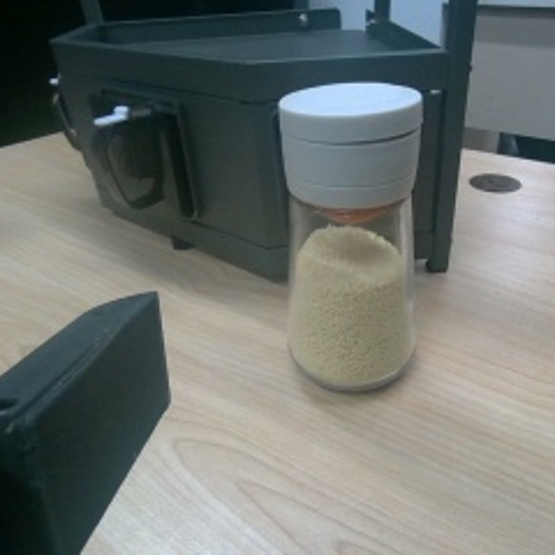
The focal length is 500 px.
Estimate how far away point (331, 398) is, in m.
0.27
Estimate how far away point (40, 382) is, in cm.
6.2
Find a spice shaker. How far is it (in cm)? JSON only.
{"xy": [350, 121], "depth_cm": 19.1}
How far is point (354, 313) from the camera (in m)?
0.24
